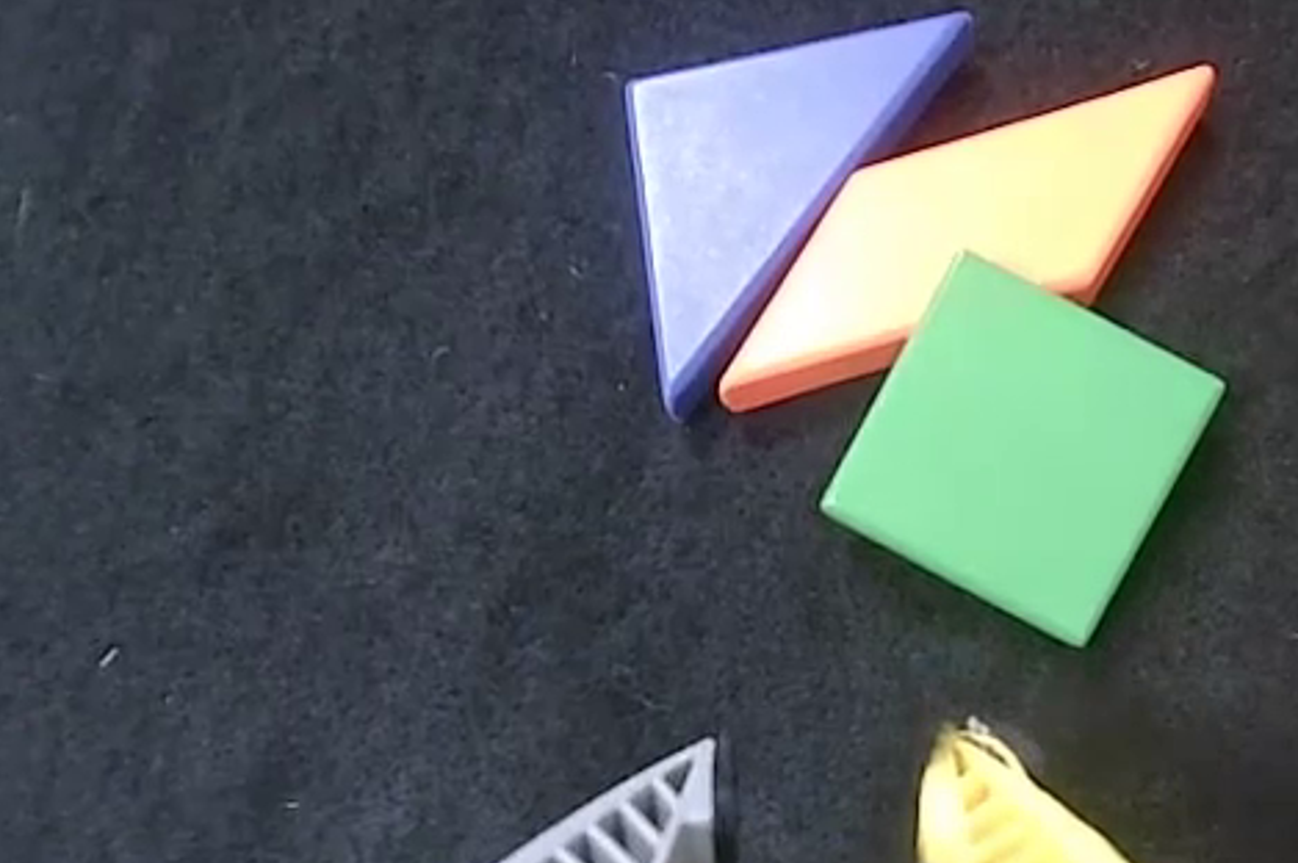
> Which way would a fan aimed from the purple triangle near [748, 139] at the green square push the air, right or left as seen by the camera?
right
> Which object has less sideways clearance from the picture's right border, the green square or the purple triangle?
the green square
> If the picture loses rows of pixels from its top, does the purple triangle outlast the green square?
no
